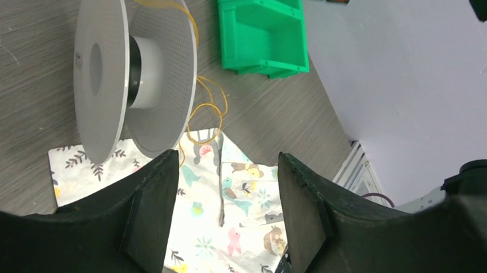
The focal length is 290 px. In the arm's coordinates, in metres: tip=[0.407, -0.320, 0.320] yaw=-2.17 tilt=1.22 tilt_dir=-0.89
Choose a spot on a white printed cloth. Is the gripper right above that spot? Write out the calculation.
White printed cloth: at (235, 250)
Spot straight below the gripper: (90, 177)
Error right in the image ~ 0.241 m
Error up in the image ~ -0.114 m
Image right, in the arm's axes = (cos(yaw), sin(yaw)) = (cos(-2.17), sin(-2.17)) = (-0.564, -0.826)
Image up, in the arm's axes = (-sin(yaw), cos(yaw)) = (0.826, -0.564)
Move = error right * image right + error up * image up = 0.241 * (-0.564, -0.826) + (-0.114) * (0.826, -0.564) = (-0.230, -0.135) m
Goal = tip + move = (0.407, -0.320) + (-0.230, -0.135) = (0.177, -0.455) m
Length of the move = sqrt((-0.230)**2 + (-0.135)**2) = 0.267 m
Lined up (within 0.02 m)? 0.267 >= 0.02, so no
